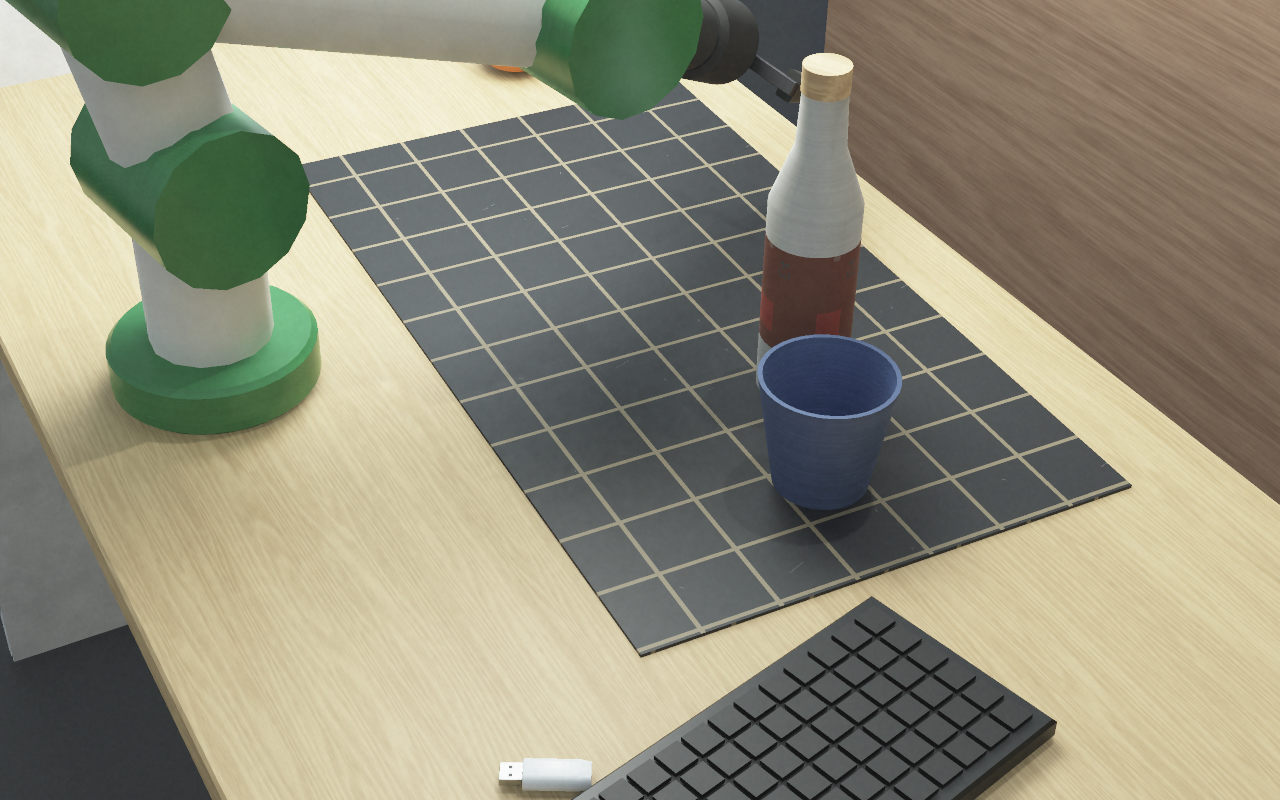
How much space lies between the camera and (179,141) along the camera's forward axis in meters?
1.081

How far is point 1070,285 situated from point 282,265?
774 mm

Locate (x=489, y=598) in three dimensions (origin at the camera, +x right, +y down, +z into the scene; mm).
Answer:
(-86, 114, 1066)

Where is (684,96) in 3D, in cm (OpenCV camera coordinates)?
(3.7, -25.4, 156.0)

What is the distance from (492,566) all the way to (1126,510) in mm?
388

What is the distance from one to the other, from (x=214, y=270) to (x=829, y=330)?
382mm

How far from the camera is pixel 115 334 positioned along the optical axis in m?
1.210

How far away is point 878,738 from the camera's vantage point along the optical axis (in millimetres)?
962

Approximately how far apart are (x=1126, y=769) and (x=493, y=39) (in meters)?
0.549

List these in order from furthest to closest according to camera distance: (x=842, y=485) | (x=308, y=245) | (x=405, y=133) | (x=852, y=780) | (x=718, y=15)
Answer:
1. (x=405, y=133)
2. (x=308, y=245)
3. (x=718, y=15)
4. (x=842, y=485)
5. (x=852, y=780)

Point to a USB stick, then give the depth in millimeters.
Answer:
(547, 774), 947 millimeters

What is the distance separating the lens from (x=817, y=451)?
1.094m

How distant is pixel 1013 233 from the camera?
1.802 meters

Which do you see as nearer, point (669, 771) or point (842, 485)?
point (669, 771)

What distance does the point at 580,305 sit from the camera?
1305 millimetres

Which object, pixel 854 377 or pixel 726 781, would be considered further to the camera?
pixel 854 377

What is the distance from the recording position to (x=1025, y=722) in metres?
0.975

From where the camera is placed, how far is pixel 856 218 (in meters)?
1.141
